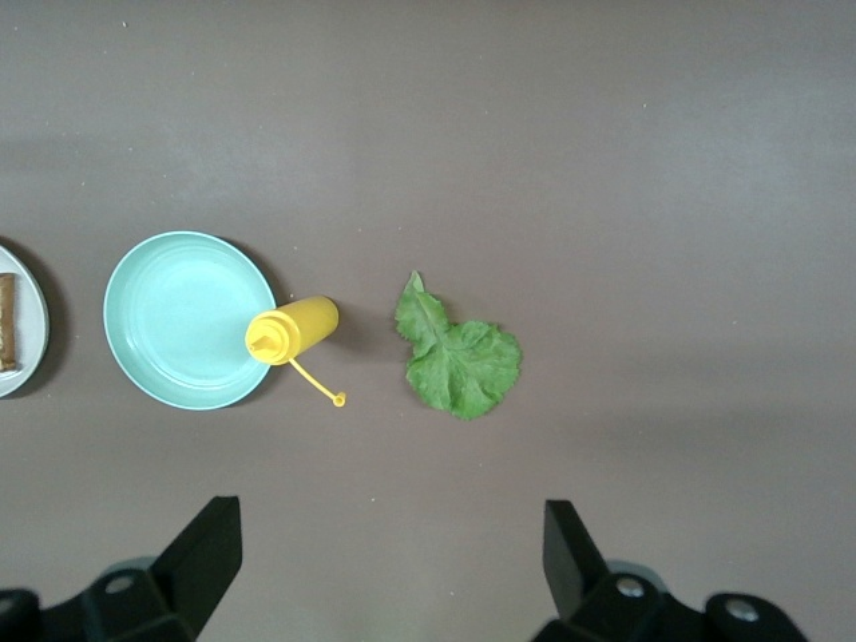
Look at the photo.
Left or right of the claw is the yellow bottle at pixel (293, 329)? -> Left
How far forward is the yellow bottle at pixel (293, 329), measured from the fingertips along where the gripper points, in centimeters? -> Roughly 28.0 centimeters
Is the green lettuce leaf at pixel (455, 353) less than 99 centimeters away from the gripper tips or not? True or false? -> True
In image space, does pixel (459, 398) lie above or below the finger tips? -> Above
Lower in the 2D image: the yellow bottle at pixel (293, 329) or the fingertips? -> The fingertips
